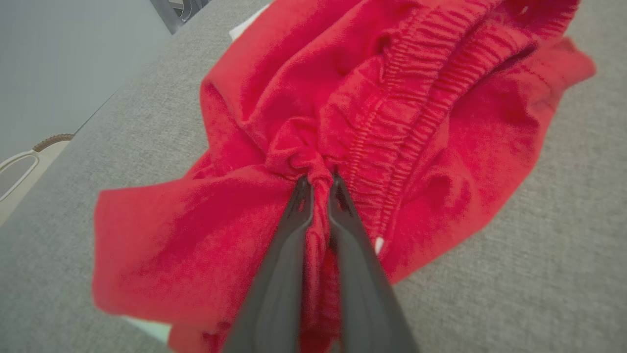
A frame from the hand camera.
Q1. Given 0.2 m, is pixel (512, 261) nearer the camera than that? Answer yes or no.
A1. yes

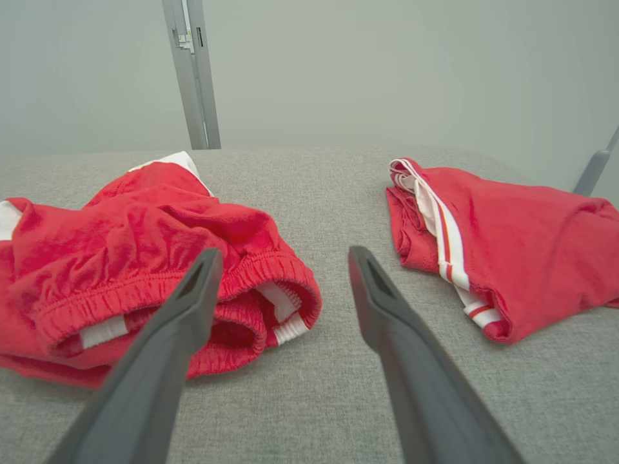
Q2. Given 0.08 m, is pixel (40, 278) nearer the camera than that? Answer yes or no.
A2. no

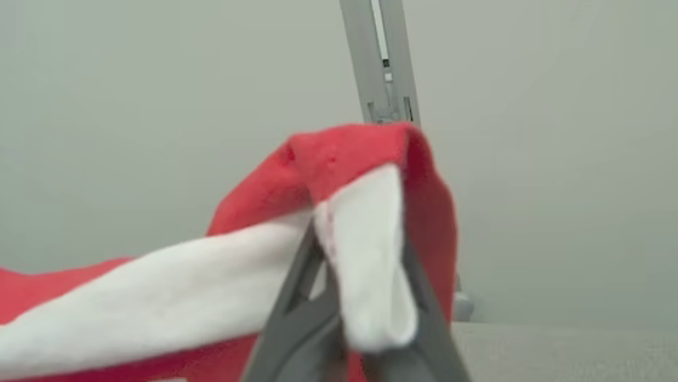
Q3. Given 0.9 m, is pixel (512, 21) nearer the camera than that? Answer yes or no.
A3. yes

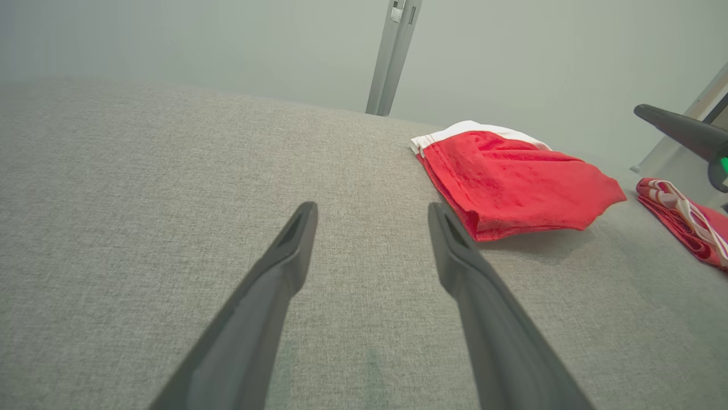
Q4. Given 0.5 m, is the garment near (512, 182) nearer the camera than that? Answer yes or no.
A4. yes

